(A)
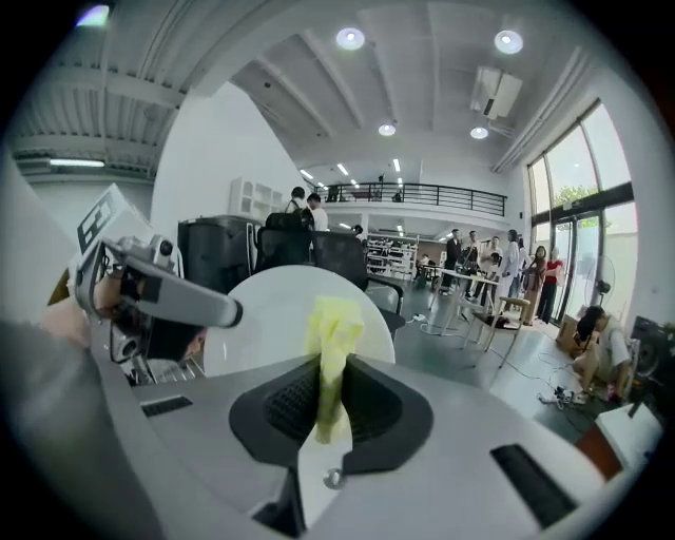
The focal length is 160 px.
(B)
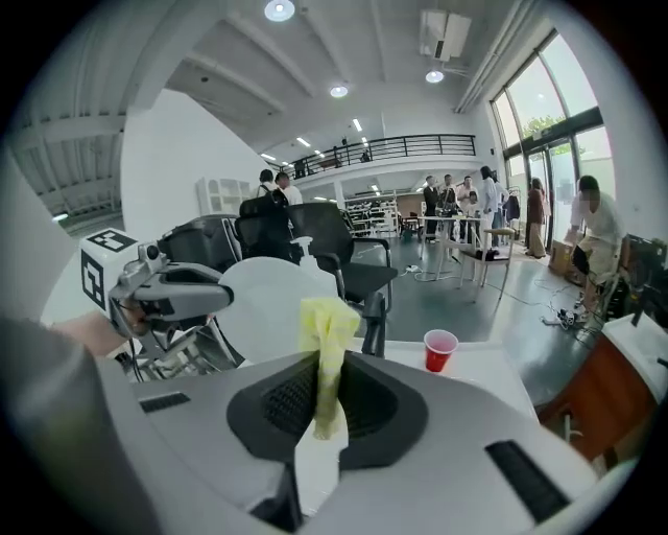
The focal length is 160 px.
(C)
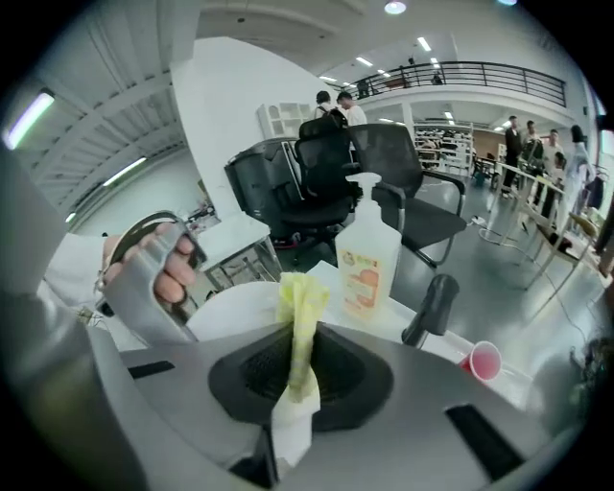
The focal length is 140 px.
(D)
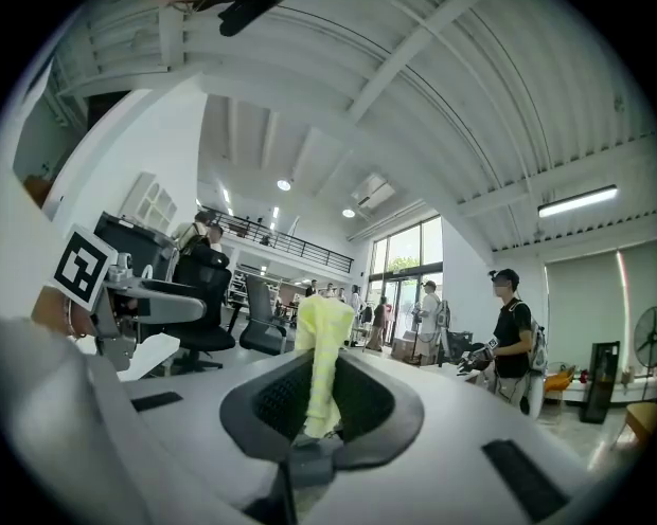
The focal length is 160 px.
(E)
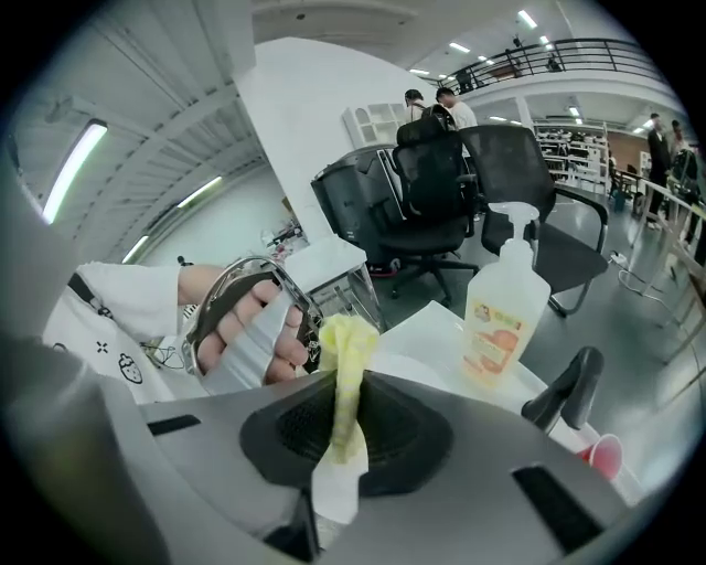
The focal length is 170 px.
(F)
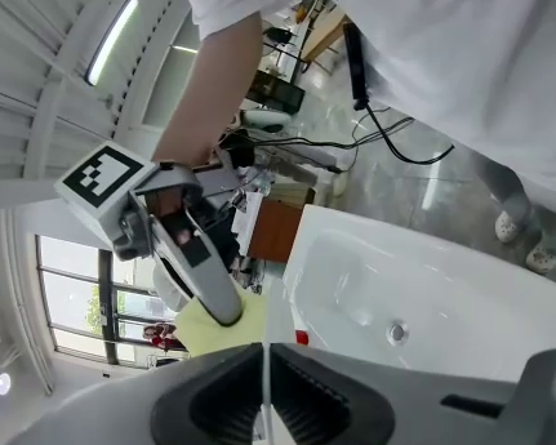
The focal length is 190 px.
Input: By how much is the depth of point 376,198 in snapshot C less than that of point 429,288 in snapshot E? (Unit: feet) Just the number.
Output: 1.1
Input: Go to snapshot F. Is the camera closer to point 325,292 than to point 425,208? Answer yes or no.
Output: yes
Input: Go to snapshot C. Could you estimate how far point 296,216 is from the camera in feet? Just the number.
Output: 3.4
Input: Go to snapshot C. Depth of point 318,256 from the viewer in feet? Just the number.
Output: 4.3
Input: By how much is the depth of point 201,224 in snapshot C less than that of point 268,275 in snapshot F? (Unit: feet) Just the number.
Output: 1.4
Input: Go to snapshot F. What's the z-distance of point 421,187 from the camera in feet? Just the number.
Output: 3.6
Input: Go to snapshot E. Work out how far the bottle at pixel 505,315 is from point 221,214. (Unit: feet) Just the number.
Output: 15.3
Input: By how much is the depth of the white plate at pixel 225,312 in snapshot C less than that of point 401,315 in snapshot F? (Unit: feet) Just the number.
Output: 0.8
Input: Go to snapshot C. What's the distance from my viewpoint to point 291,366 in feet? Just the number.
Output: 0.3
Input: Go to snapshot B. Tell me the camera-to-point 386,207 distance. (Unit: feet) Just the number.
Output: 16.6
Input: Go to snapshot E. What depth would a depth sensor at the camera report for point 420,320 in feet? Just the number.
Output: 1.4
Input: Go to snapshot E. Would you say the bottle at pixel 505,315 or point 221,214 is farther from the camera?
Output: point 221,214
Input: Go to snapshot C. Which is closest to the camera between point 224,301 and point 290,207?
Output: point 224,301
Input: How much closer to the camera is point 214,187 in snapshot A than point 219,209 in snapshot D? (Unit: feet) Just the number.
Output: 12.2
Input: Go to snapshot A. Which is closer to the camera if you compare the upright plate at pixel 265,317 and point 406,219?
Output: upright plate at pixel 265,317
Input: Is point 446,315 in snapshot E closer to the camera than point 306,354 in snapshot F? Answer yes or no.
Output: no
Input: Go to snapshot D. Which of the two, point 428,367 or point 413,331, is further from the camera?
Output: point 413,331
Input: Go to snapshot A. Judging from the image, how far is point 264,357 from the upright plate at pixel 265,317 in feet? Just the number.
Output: 0.1
